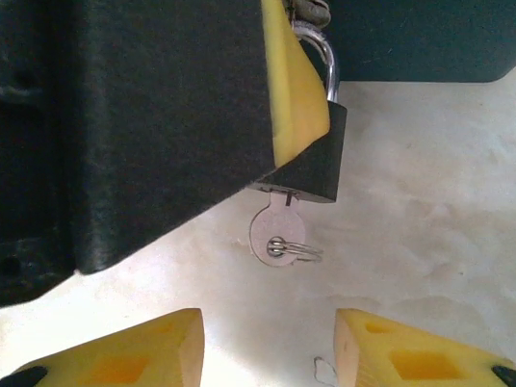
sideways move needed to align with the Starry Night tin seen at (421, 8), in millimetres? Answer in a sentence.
The lateral offset of the Starry Night tin seen at (421, 8) from the gripper fingertips is 41 millimetres right.
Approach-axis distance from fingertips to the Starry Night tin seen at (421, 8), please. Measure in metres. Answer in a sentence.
Counting only the direction the gripper points, the Starry Night tin seen at (421, 8) is ahead of the jaw tips by 0.041 metres.
